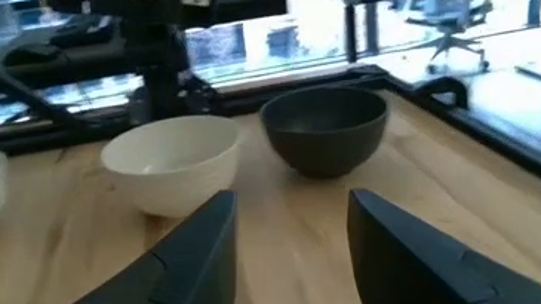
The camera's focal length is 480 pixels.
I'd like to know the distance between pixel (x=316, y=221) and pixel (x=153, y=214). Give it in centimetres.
17.9 cm
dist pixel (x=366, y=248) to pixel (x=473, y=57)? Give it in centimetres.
400.8 cm
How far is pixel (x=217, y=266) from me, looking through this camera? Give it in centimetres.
7.6 cm
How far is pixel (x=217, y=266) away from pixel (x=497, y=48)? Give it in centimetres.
417.8 cm
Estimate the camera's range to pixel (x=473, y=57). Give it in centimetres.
371.9 cm
